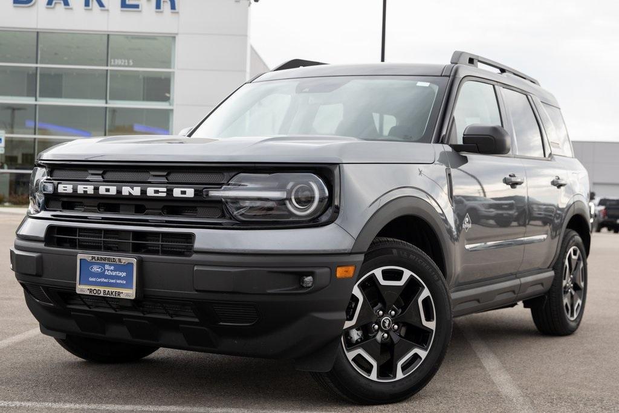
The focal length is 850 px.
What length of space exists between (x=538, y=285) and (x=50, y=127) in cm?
2472

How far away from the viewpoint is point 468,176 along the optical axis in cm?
489

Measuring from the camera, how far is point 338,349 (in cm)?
397

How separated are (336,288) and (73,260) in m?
1.26

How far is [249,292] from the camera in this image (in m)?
3.71

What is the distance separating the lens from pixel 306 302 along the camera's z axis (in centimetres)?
374

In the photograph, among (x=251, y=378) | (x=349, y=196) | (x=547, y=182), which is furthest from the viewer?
(x=547, y=182)

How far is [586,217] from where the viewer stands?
6.98 metres

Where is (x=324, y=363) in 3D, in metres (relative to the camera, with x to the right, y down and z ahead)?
(0.07, 0.72, 3.89)

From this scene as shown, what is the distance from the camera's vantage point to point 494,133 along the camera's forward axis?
15.7ft

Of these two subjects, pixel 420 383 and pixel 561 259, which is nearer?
pixel 420 383

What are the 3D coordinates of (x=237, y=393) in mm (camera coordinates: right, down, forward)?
(-372, 974, 4406)

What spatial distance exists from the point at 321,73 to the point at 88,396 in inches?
99.1

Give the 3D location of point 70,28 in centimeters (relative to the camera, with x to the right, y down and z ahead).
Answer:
(-788, -588, 2794)

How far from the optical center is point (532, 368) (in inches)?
211

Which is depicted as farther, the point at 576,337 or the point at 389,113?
the point at 576,337

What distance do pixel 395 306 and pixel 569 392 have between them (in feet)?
3.97

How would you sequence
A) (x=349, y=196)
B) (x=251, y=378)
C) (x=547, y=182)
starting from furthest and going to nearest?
(x=547, y=182) > (x=251, y=378) > (x=349, y=196)

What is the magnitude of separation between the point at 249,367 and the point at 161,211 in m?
1.52

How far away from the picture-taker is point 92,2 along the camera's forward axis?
2770cm

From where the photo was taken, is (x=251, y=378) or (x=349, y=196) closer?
(x=349, y=196)

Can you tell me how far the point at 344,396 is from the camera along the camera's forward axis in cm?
411

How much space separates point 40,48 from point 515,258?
83.9ft
